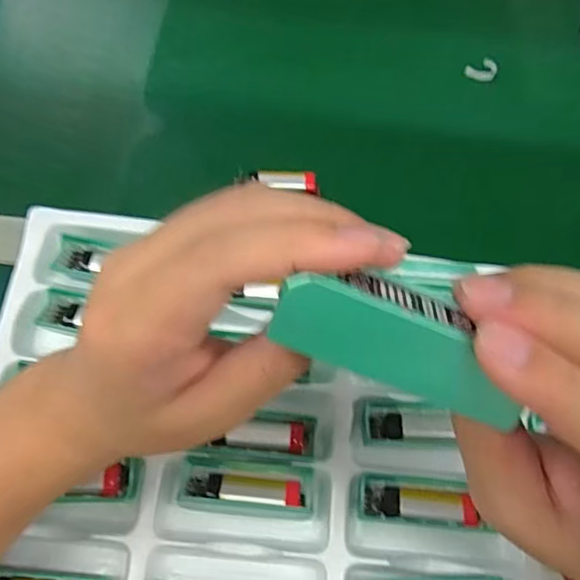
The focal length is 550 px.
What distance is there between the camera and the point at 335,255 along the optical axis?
145mm

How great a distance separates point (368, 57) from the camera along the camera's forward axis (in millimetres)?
618

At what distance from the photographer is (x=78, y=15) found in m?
0.560

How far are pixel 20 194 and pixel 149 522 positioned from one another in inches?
12.29

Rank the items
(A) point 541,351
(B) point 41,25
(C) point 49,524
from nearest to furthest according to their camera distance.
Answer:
(A) point 541,351 < (C) point 49,524 < (B) point 41,25

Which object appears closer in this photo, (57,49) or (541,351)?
(541,351)

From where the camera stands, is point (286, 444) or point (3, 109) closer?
point (286, 444)

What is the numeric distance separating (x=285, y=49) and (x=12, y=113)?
283 millimetres

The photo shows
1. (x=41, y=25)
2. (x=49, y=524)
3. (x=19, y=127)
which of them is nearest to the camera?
(x=49, y=524)

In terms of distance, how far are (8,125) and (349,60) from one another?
1.174 feet

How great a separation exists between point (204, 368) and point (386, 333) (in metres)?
0.064

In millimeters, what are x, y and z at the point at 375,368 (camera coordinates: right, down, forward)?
(25, 23, 164)

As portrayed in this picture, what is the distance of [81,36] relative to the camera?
549mm

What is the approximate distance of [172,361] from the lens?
0.168 m

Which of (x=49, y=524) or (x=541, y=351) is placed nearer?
(x=541, y=351)

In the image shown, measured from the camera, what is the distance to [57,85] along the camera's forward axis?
525 millimetres

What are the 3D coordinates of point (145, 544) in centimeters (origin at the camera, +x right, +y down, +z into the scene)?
(-8.1, 14.4, 31.2)

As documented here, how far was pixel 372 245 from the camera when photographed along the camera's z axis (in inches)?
5.78

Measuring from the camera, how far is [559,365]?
5.57 inches

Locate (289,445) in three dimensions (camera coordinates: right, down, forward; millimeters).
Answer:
(0, 96, 339)

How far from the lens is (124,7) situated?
0.558 meters

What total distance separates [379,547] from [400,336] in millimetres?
231

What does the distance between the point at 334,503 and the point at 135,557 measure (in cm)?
11.6
